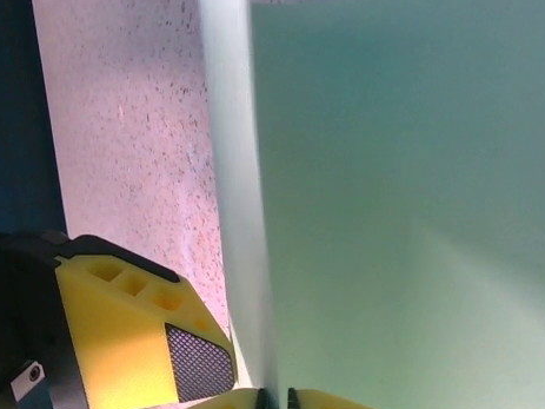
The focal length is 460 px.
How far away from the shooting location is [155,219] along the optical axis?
1.034ft

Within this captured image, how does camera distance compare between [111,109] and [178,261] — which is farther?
[111,109]

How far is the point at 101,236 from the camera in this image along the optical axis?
473mm

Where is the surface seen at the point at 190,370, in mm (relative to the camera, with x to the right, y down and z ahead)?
(-25, 51, 138)

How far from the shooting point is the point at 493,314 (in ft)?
0.362

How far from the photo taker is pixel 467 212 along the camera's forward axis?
0.113 meters

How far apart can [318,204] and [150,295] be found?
0.210 ft

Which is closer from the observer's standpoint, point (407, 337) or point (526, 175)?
point (526, 175)

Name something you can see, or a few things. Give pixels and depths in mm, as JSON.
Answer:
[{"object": "paper", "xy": [423, 186], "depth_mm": 123}]

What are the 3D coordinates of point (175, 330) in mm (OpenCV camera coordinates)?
(-29, 38, 134)

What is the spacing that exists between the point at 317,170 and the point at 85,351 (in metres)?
0.098

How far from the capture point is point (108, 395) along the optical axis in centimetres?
15.0

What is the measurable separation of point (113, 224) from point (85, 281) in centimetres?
29.4

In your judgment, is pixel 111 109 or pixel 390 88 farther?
pixel 111 109

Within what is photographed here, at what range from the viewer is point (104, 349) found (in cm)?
14.5

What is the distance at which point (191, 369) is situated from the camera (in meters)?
0.137

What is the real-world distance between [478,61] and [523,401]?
80 mm

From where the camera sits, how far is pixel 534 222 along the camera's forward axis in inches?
3.91
